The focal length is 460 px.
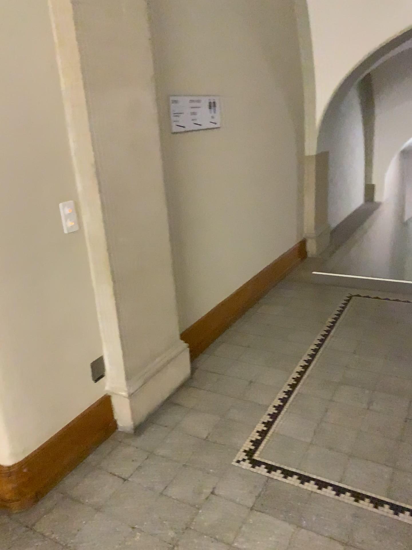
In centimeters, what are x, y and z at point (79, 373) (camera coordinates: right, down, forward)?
(-64, 53, 230)

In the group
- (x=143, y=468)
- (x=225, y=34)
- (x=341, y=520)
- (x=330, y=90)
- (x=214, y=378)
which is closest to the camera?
(x=341, y=520)

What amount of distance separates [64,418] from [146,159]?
1.38 meters

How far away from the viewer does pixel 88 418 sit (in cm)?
236

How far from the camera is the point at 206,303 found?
3416mm

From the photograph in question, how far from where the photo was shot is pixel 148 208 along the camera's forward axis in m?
2.47

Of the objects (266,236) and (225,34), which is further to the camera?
(266,236)

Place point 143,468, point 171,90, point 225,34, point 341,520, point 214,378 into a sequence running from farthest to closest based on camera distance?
point 225,34
point 214,378
point 171,90
point 143,468
point 341,520

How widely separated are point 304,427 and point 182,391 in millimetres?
796

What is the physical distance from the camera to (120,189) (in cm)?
225

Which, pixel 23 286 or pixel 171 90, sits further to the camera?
pixel 171 90

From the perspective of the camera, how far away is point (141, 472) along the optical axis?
2188 mm

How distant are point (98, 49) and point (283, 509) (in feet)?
7.07

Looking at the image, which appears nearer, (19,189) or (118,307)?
(19,189)

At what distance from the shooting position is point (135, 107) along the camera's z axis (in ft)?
7.48

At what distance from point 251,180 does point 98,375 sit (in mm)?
2203

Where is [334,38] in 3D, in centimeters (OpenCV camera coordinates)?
(124, -220, 435)

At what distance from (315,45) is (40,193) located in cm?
354

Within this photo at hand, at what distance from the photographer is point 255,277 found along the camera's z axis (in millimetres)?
4133

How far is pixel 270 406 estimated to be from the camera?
103 inches

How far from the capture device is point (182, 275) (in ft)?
10.2

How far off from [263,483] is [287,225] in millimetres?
3110

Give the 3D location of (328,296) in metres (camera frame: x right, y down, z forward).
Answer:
(1.11, 0.25, 4.11)
